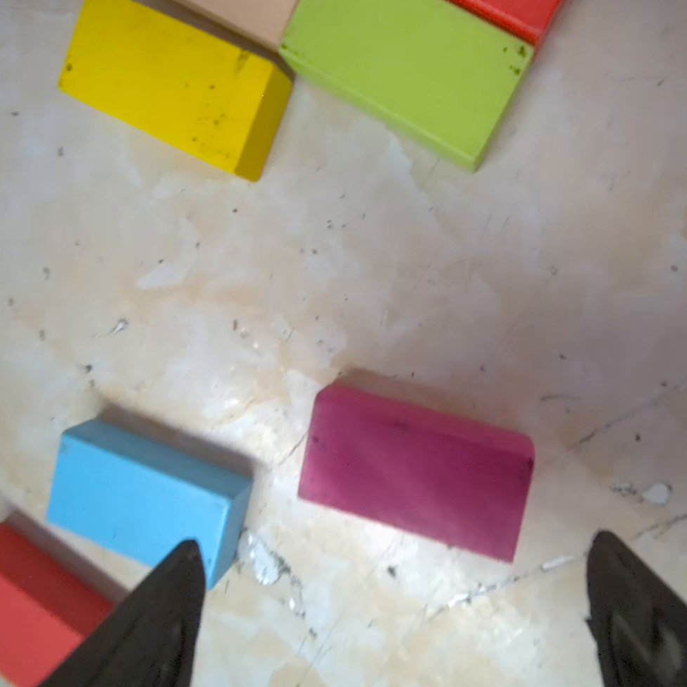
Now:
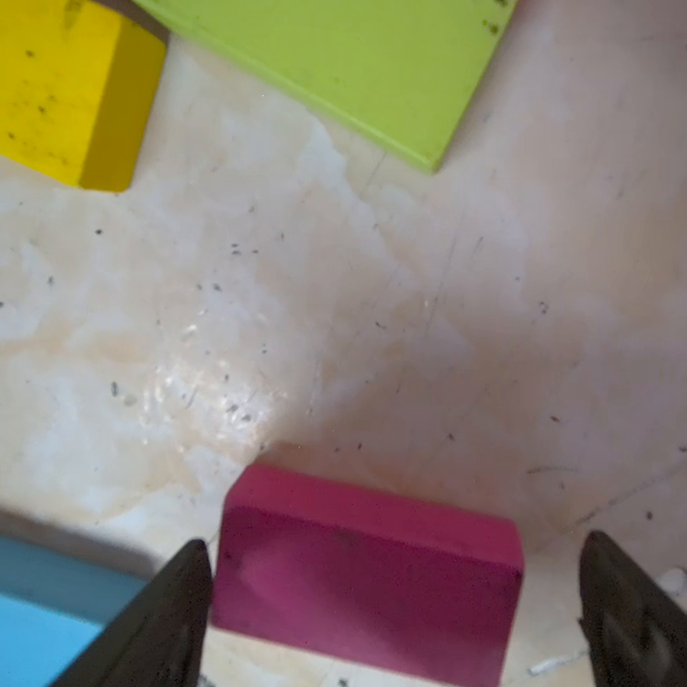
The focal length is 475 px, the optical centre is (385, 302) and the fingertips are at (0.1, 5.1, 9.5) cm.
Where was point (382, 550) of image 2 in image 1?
[428, 440]
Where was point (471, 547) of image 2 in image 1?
[495, 442]
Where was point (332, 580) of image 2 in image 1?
[392, 462]
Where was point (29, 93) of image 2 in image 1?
[209, 112]
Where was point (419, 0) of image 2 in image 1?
[467, 53]
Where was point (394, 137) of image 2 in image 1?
[448, 141]
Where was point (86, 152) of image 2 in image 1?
[242, 150]
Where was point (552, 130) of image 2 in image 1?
[560, 142]
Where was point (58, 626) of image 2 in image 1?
[189, 496]
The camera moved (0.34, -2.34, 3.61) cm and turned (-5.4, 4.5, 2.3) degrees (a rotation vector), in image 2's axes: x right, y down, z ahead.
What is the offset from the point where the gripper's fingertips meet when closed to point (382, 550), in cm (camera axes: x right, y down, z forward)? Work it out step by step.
In image 1: (428, 440)
Lens distortion: small
With the camera's turn undone = (428, 440) rotated by (5.4, -4.5, -2.3) degrees = (394, 391)
Disparity in y = 391 - 550 = -159 px
Pixels from centre = 391 - 302 = 89 px
Depth = (focal length * move down - pixels from centre * move ahead) / disparity = (475 * (-2.34) - 89 * 3.61) / (-159) = (-1111.5 - 321.29) / (-159) = -1432.79 / (-159) = 9.0 cm
Right of the camera ≈ -0.1 cm
Down from the camera ≈ 4.4 cm
Offset = (right, down, depth) - fingertips = (-0.1, 4.4, 9.0) - (0.1, 5.1, 9.5) = (-0.2, -0.7, -0.5) cm
Is that point where the fingertips would close? yes
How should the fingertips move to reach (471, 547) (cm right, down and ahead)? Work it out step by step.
In image 1: (495, 442)
Lens distortion: small
With the camera's turn undone = (495, 442) rotated by (5.4, -4.5, -2.3) degrees = (459, 389)
Disparity in y = 389 - 547 = -158 px
Pixels from centre = 389 - 302 = 87 px
Depth = (focal length * move down - pixels from centre * move ahead) / disparity = (475 * (-2.34) - 87 * 3.61) / (-158) = (-1111.5 - 314.07) / (-158) = -1425.57 / (-158) = 9.0 cm
Right of the camera ≈ 1.6 cm
Down from the camera ≈ 4.3 cm
Offset = (right, down, depth) - fingertips = (1.6, 4.3, 9.0) - (0.1, 5.1, 9.5) = (1.5, -0.8, -0.5) cm
Is that point where the fingertips would close? yes
